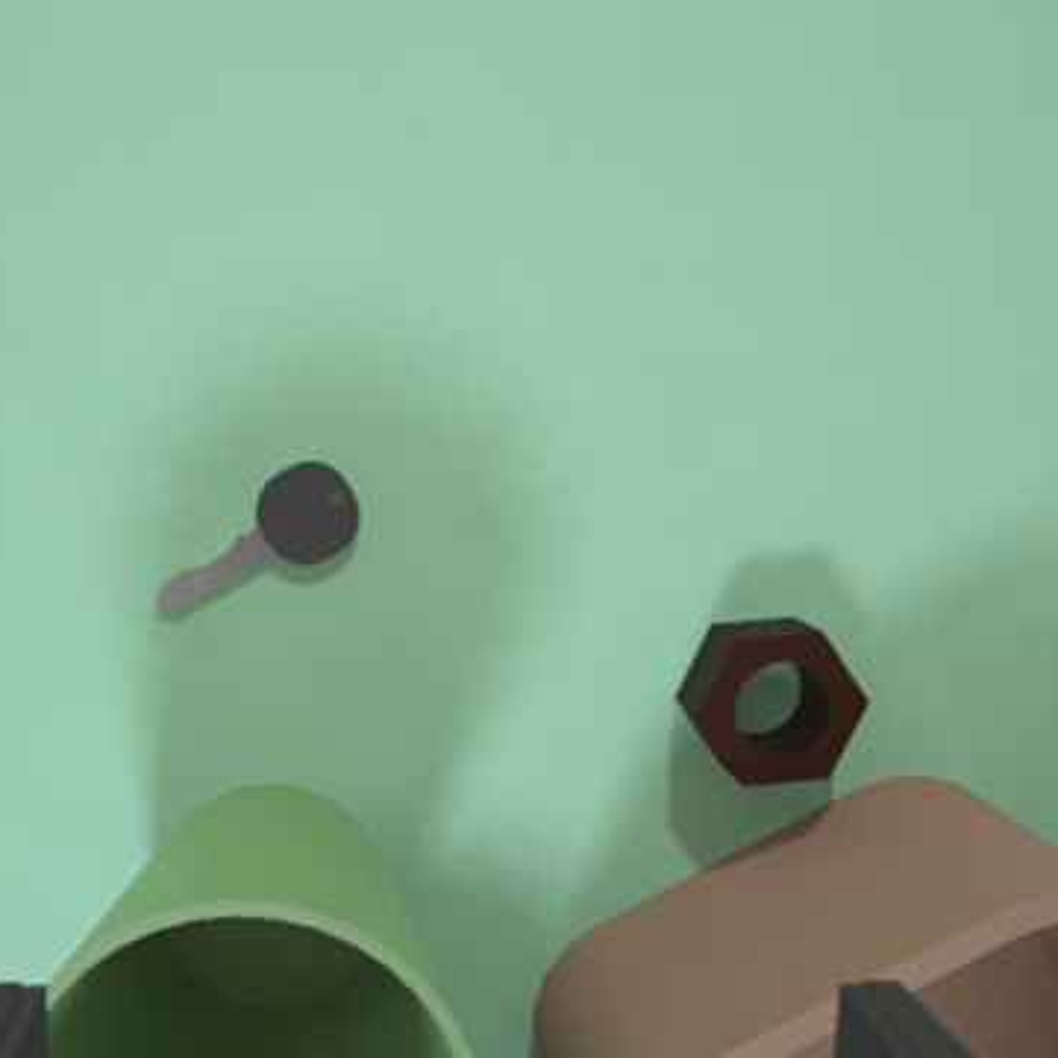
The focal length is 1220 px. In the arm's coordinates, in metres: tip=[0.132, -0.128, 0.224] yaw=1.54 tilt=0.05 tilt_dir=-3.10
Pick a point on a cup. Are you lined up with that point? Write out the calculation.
Cup: at (254, 962)
Spot straight below the gripper: (381, 660)
Gap right in the picture ≈ -0.034 m
Gap up in the picture ≈ -0.083 m
Picture right, in the arm's axes = (cos(yaw), sin(yaw)) = (cos(1.54), sin(1.54)) = (0.031, 1.000)
Picture up, in the arm's axes = (-sin(yaw), cos(yaw)) = (-1.000, 0.031)
Move = gap right × picture right + gap up × picture up = -0.034 × (0.031, 1.000) + (-0.083) × (-1.000, 0.031) = (0.082, -0.037) m
Goal = tip + move = (0.132, -0.128) + (0.082, -0.037) = (0.214, -0.165) m
Distance to move = √(0.082² + (-0.037)²) = 0.090 m
Lined up (within 0.02 m)? 0.090 ≥ 0.02, so no
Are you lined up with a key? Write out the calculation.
Key: at (280, 530)
Spot straight below the gripper: (381, 660)
Gap right in the picture ≈ -0.027 m
Gap up in the picture ≈ 0.035 m
Picture right, in the arm's axes = (cos(yaw), sin(yaw)) = (cos(1.54), sin(1.54)) = (0.031, 1.000)
Picture up, in the arm's axes = (-sin(yaw), cos(yaw)) = (-1.000, 0.031)
Move = gap right × picture right + gap up × picture up = -0.027 × (0.031, 1.000) + 0.035 × (-1.000, 0.031) = (-0.036, -0.026) m
Goal = tip + move = (0.132, -0.128) + (-0.036, -0.026) = (0.096, -0.154) m
Distance to move = √((-0.036)² + (-0.026)²) = 0.044 m
Lined up (within 0.02 m)? 0.044 ≥ 0.02, so no
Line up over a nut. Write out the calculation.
Nut: at (809, 721)
Spot straight below the gripper: (381, 660)
Gap right in the picture ≈ 0.111 m
Gap up in the picture ≈ -0.014 m
Picture right, in the arm's axes = (cos(yaw), sin(yaw)) = (cos(1.54), sin(1.54)) = (0.031, 1.000)
Picture up, in the arm's axes = (-sin(yaw), cos(yaw)) = (-1.000, 0.031)
Move = gap right × picture right + gap up × picture up = 0.111 × (0.031, 1.000) + (-0.014) × (-1.000, 0.031) = (0.017, 0.111) m
Goal = tip + move = (0.132, -0.128) + (0.017, 0.111) = (0.149, -0.017) m
Distance to move = √(0.017² + 0.111²) = 0.112 m
Lined up before the move (within 0.02 m)? 0.112 ≥ 0.02, so no
